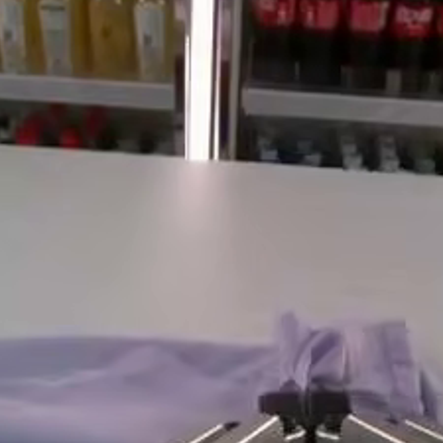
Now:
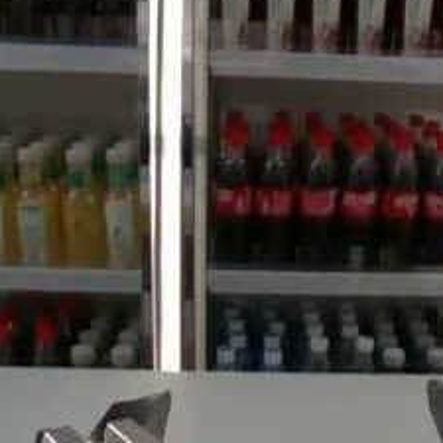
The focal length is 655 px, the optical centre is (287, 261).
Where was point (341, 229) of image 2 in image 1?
[391, 49]
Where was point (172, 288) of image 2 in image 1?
[206, 101]
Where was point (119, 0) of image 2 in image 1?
out of view
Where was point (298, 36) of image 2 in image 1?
out of view
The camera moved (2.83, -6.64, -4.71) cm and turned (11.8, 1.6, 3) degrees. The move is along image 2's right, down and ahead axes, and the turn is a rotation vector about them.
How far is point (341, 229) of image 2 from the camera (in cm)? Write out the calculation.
In image 1: (391, 49)
Lens distortion: small
With the camera's turn undone = (391, 49) rotated by (-11.8, -1.6, -3) degrees = (361, 187)
Disparity in y = 187 - 229 = -42 px
Pixels from centre = 187 - 261 = -74 px
Depth = (focal length * move down - pixels from centre * move ahead) / disparity = (655 * (-6.64) - (-74) * (-4.71)) / (-42) = (-4349.2 - 348.54) / (-42) = -4697.74 / (-42) = 111.9 cm
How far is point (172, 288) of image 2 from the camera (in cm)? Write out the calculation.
In image 1: (206, 101)
Lens distortion: small
With the camera's turn undone = (206, 101) rotated by (-11.8, -1.6, -3) degrees = (185, 243)
Disparity in y = 243 - 288 = -45 px
Pixels from centre = 243 - 261 = -18 px
Depth = (focal length * move down - pixels from centre * move ahead) / disparity = (655 * (-6.64) - (-18) * (-4.71)) / (-45) = (-4349.2 - 84.78) / (-45) = -4433.98 / (-45) = 98.5 cm
